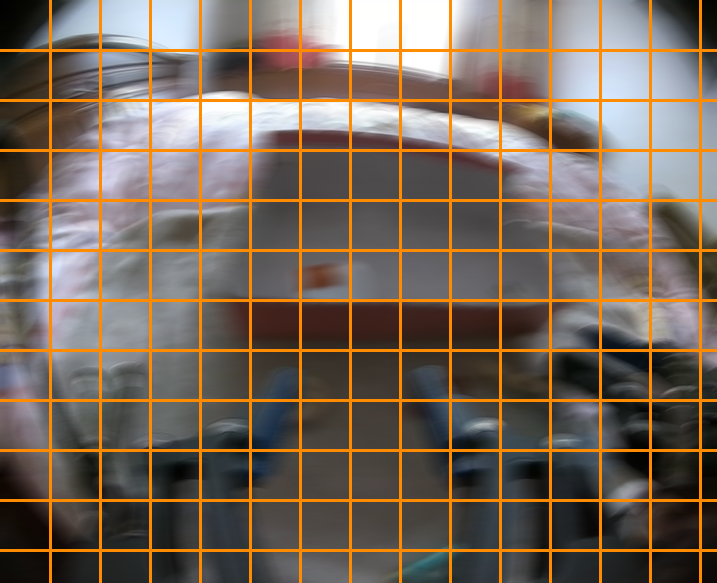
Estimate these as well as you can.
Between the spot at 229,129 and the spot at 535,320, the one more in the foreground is the spot at 535,320.
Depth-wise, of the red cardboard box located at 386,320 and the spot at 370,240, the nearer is the red cardboard box located at 386,320.
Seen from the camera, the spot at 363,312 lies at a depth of 165mm.
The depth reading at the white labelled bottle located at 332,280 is 176mm.
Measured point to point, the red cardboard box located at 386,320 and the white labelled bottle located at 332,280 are 43mm apart.
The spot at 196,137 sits 447mm from the camera.
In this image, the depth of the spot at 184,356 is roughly 170mm.
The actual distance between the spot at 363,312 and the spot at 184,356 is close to 134mm.
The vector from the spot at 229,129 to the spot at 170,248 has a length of 319mm.
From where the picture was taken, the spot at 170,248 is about 230mm away.
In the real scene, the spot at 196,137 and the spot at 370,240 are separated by 509mm, point to point.
